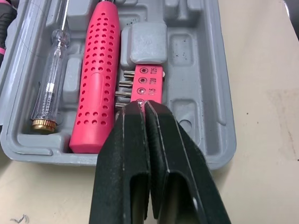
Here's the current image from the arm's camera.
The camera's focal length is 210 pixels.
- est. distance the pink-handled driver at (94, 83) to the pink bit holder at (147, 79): 1 inch.
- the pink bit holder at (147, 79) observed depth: 5 inches.
